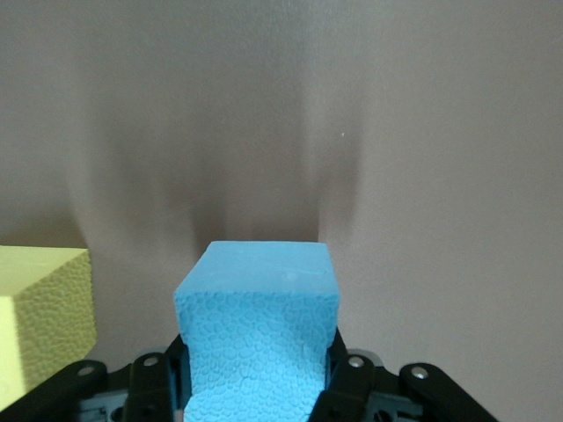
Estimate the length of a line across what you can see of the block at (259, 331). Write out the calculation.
Actual span ≈ 5.5 cm
Edges: (179, 331), (334, 331)
Span in pixels = 334 - 179 = 155 px
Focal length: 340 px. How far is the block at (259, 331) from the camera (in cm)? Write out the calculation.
Distance from the camera = focal length * actual span / span in pixels = 340 * 5.5 / 155 = 12.1 cm
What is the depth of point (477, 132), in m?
0.18
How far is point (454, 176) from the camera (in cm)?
18.9
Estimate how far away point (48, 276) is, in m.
0.16
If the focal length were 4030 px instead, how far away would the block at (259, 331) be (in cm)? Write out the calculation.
Distance from the camera = focal length * actual span / span in pixels = 4030 * 5.5 / 155 = 143.0 cm
